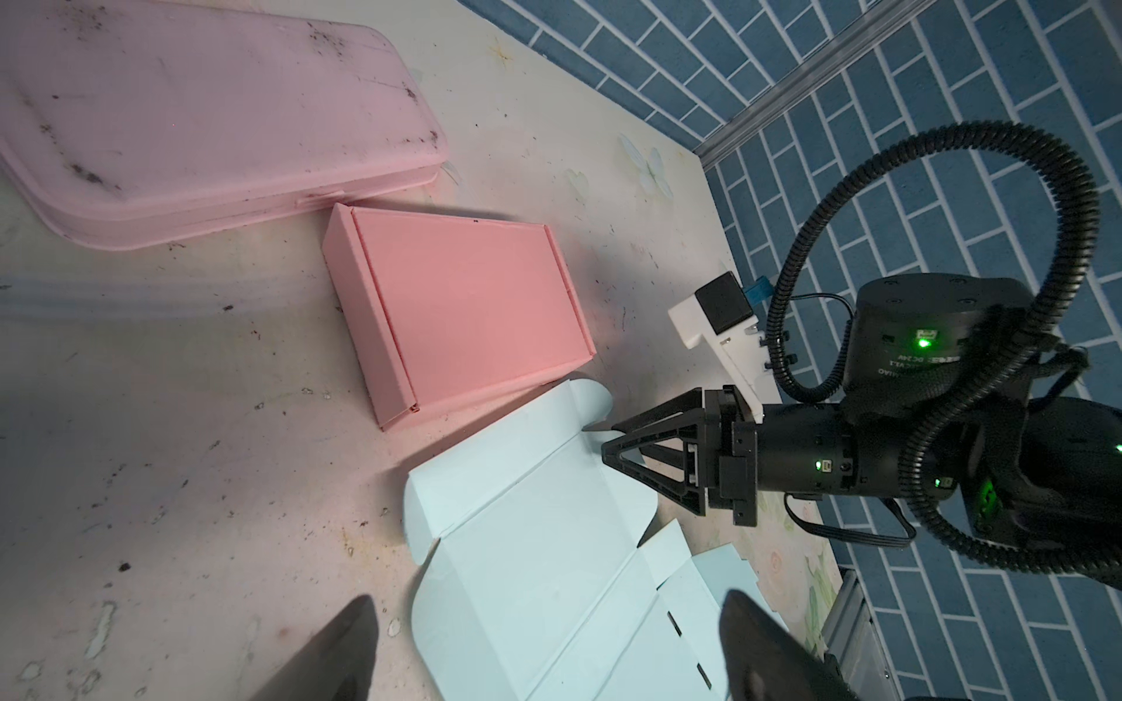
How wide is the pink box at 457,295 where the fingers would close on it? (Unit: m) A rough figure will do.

Approximately 0.11 m.

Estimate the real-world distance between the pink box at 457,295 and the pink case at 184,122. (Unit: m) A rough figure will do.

Approximately 0.13 m.

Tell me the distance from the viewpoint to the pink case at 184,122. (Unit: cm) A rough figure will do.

Approximately 17 cm.

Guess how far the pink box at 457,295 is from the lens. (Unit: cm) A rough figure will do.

Approximately 23 cm.

